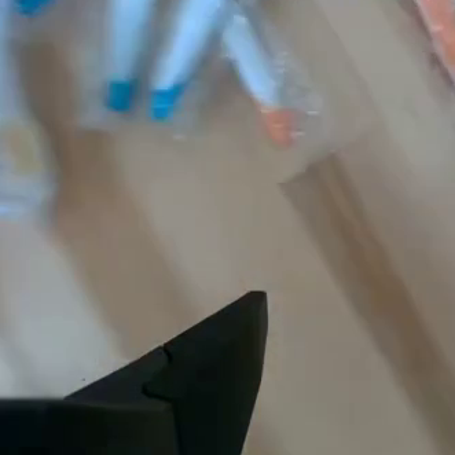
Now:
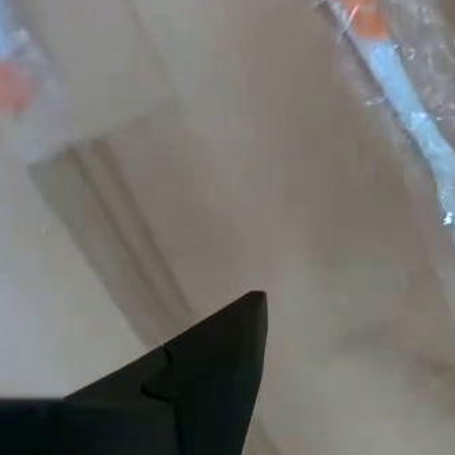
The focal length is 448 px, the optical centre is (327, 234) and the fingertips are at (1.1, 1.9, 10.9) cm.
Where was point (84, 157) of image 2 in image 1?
[322, 170]
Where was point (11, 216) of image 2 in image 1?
[271, 222]
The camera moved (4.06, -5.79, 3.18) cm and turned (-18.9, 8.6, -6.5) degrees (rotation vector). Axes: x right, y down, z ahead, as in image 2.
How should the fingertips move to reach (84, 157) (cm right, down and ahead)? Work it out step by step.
In image 1: (322, 170)
Lens distortion: small
Corrected for the turn = (322, 170) rotated by (18.9, -8.6, 6.5) degrees = (267, -1)
Shift in x = 267 - 84 = 183 px
Pixels from centre = 267 - 327 = -60 px
Depth = (focal length * move right - pixels from centre * move ahead) / shift = (448 * 4.06 - (-60) * 3.18) / 183 = (1818.88 - (-190.8)) / 183 = 2009.68 / 183 = 11.0 cm
Right of the camera = (x - centre x) * depth / focal length = (84 - 327) * 11.0 / 448 = -6.0 cm
Down from the camera = (y - centre y) * depth / focal length = (157 - 234) * 11.0 / 448 = -1.9 cm
Offset = (right, down, depth) - fingertips = (-6.0, -1.9, 11.0) - (1.1, 1.9, 10.9) = (-7.1, -3.8, 0.1) cm
Between the fingers? no
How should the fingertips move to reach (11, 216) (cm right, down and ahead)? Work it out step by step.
In image 1: (271, 222)
Lens distortion: small
Corrected for the turn = (271, 222) rotated by (18.9, -8.6, 6.5) degrees = (205, 53)
Shift in x = 205 - 11 = 194 px
Pixels from centre = 205 - 327 = -122 px
Depth = (focal length * move right - pixels from centre * move ahead) / shift = (448 * 4.06 - (-122) * 3.18) / 194 = (1818.88 - (-387.96)) / 194 = 2206.84 / 194 = 11.4 cm
Right of the camera = (x - centre x) * depth / focal length = (11 - 327) * 11.4 / 448 = -8.0 cm
Down from the camera = (y - centre y) * depth / focal length = (216 - 234) * 11.4 / 448 = -0.5 cm
Offset = (right, down, depth) - fingertips = (-8.0, -0.5, 11.4) - (1.1, 1.9, 10.9) = (-9.1, -2.4, 0.5) cm
Between the fingers? no
